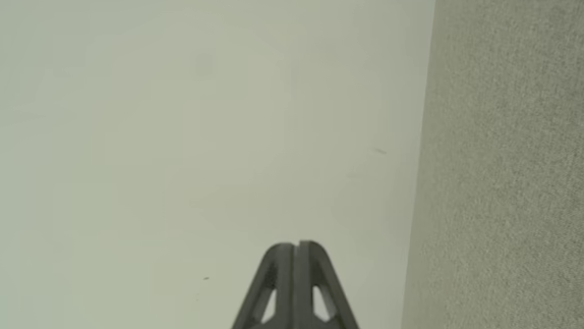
(1) Please estimate how far the spot at 566,173 lies from the spot at 578,49. Give it in m. No need to be exact.
Solution: 0.05m.
(2) Depth of the spot at 578,49 from the viewer? Give it in m. No need to be exact.
Solution: 0.21m.
(3) is the spot at 546,273 closer than 0.09m to the camera
(yes/no)
Solution: No.
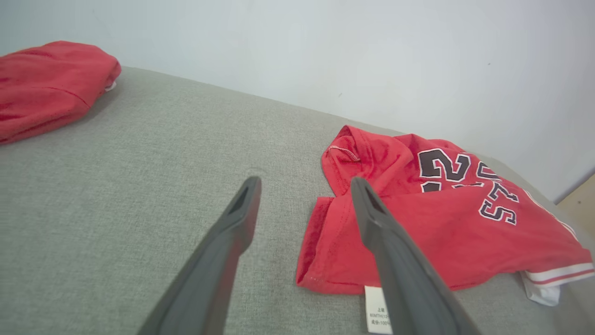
(4) Please estimate how far the spot at 331,244 lies from the spot at 48,214. Give it in m. No need to be exact.
Solution: 0.22m.
(5) Depth of the spot at 89,92 from the viewer? Give it in m. No need to be exact.
Solution: 0.23m.
(6) is the spot at 107,258 closer than 0.1m to the camera
(yes/no)
Solution: No.
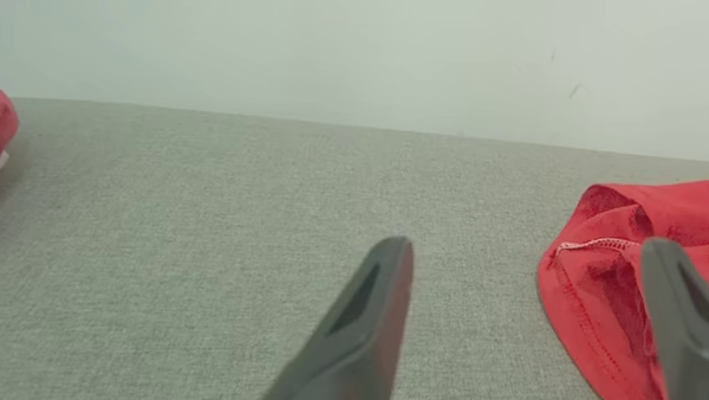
(7) Please estimate how far the spot at 372,373 lies from the spot at 78,152. Give it in m. No need to be exact.
Solution: 0.36m.
(8) Depth of the spot at 123,155 from the viewer? Give it in m. No need to be exact.
Solution: 0.39m.
(9) is the spot at 186,31 closer than 0.9m to the camera
(yes/no)
Solution: Yes.
